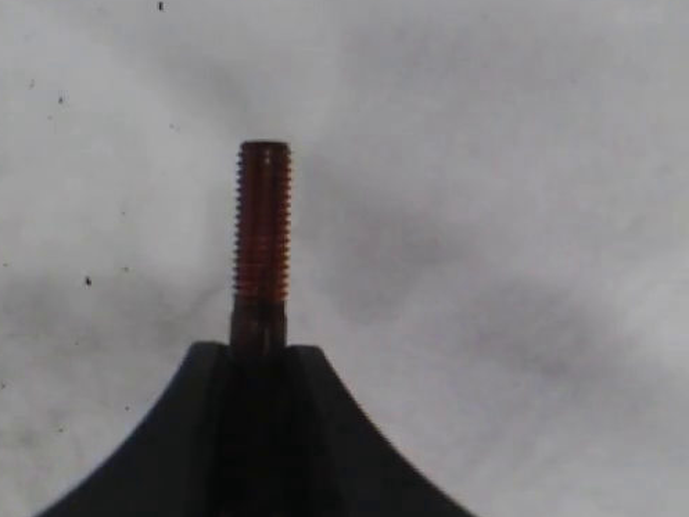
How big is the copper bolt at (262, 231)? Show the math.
True span ≈ 3.4 cm
Opposite edges: (257, 355), (267, 142)
Span in the image = √((267 − 257)² + (355 − 142)²) = 213 px
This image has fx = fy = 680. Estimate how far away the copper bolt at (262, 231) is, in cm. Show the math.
Distance from the camera = focal length × true span / span in the image = 680 × 3.4 / 213 = 10.9 cm
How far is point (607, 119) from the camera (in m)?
0.131
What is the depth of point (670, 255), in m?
0.132
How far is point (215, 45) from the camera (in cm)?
15.2
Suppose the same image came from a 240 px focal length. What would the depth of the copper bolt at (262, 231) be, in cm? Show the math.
Distance from the camera = focal length × true span / span in the image = 240 × 3.4 / 213 = 3.8 cm
